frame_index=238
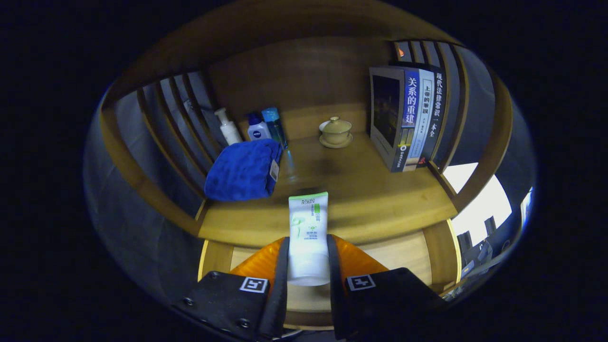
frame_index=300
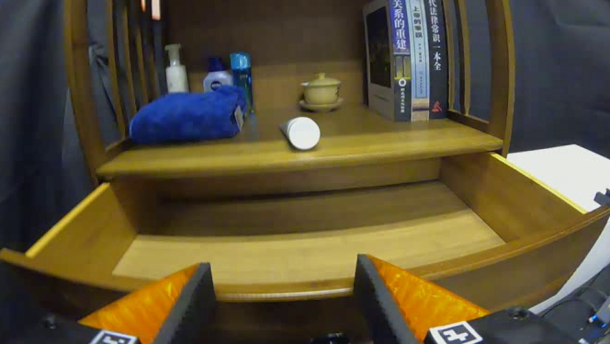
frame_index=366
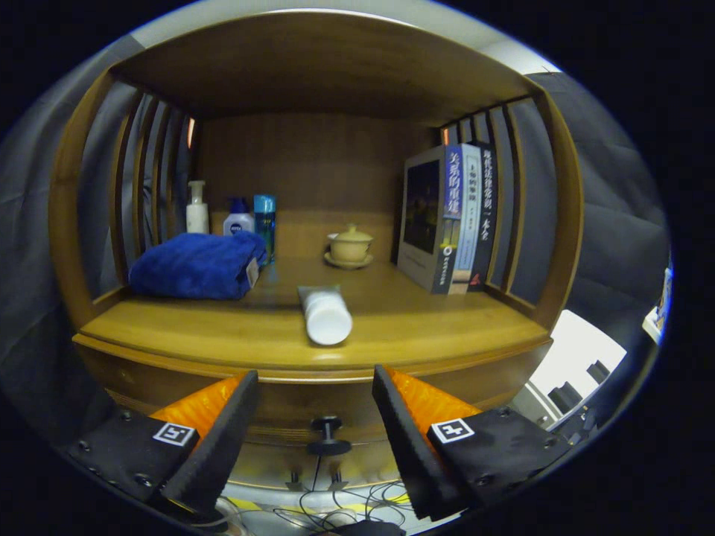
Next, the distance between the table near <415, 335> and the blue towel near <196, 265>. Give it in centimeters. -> 25.8 cm
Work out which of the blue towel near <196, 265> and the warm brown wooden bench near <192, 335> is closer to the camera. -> The warm brown wooden bench
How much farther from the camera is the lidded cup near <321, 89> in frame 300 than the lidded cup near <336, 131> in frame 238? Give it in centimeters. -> 20.2 cm
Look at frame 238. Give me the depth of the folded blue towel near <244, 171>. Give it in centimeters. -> 30.6 cm
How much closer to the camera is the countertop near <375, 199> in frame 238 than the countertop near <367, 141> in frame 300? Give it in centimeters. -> 12.1 cm
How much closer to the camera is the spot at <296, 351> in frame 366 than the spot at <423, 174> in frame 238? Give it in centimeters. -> 10.1 cm
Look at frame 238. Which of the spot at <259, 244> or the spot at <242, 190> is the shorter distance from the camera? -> The spot at <259, 244>
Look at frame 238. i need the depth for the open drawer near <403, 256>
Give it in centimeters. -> 26.8 cm
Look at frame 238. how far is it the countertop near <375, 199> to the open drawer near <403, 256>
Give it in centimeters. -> 19.5 cm
